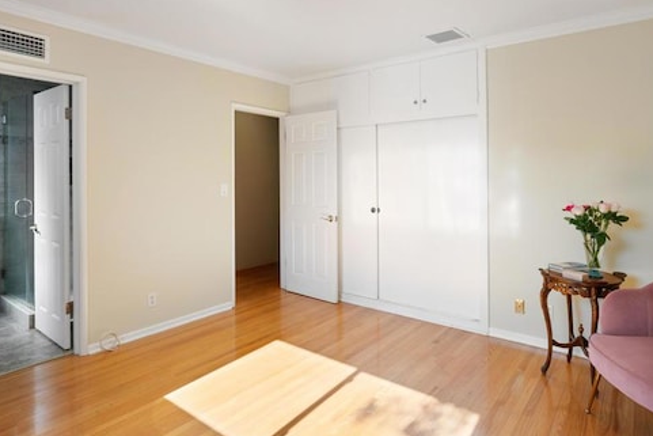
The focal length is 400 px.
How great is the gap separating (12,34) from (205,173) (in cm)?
174

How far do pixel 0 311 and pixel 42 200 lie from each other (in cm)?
158

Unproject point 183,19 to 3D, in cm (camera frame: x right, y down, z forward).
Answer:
(-106, -148, 296)

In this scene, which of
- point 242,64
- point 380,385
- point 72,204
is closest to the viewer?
point 380,385

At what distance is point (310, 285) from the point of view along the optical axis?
469 centimetres

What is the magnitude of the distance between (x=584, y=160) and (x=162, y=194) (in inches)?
137

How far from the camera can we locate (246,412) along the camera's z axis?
2435mm

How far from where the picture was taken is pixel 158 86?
353 centimetres

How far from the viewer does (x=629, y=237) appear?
2.76 m

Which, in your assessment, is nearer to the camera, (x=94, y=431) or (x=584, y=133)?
(x=94, y=431)

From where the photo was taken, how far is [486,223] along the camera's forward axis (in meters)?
3.40

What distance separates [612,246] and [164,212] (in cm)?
361

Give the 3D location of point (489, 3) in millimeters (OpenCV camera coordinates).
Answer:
(1110, -1461, 2599)

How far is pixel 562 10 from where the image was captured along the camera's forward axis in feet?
8.77

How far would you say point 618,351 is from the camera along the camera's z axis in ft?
6.63

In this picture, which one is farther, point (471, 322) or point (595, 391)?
point (471, 322)

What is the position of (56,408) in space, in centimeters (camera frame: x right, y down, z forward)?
(-159, 111, 252)

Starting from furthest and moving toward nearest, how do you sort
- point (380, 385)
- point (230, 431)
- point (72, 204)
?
point (72, 204)
point (380, 385)
point (230, 431)

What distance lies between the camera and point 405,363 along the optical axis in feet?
9.87

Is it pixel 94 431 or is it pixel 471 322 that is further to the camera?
pixel 471 322

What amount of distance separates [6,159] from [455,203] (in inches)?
174

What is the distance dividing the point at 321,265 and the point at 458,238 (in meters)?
1.61

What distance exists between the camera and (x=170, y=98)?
362 centimetres
